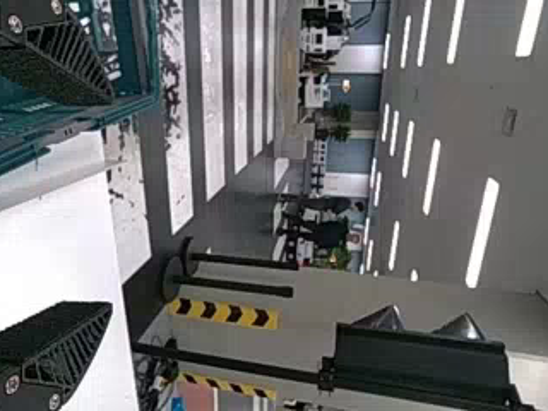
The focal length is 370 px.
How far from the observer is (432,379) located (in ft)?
5.414

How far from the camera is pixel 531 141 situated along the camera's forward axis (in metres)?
3.225

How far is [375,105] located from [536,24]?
10.253 meters

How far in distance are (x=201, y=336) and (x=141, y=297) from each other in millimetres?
661

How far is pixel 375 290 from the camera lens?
295.9cm

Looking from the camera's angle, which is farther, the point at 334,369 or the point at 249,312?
the point at 249,312

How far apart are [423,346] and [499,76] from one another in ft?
11.326

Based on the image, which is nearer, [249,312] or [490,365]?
[490,365]

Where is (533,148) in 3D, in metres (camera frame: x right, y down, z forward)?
(2.135, -0.476, 3.197)

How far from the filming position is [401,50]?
32.703 feet

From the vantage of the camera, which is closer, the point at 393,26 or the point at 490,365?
the point at 490,365

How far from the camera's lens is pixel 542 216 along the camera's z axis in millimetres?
2986

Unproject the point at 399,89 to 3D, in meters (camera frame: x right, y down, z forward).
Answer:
(3.245, -3.009, 9.845)

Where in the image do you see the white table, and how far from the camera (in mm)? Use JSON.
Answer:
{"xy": [26, 264], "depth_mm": 431}

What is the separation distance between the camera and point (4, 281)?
1.319 ft

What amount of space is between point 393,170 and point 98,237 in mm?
9940

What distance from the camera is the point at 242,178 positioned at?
176.93 inches

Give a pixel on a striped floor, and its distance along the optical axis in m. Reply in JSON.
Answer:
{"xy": [180, 180], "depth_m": 2.692}

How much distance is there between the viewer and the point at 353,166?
13928 mm
